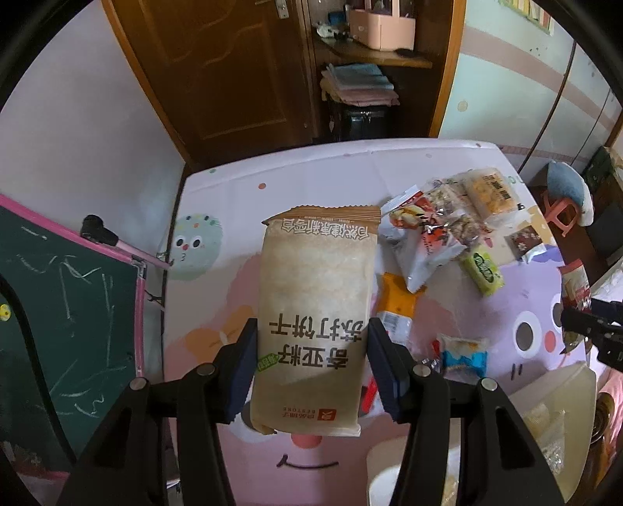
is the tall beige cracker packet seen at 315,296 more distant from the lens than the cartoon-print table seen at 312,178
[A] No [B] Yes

A

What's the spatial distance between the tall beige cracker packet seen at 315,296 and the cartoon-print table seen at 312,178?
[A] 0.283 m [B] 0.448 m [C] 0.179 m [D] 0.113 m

A

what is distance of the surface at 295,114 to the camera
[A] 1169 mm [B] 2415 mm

A

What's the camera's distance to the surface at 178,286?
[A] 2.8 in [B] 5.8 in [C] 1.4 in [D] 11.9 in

D

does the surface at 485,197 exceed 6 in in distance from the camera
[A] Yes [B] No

A

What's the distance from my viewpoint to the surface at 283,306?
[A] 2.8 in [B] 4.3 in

B

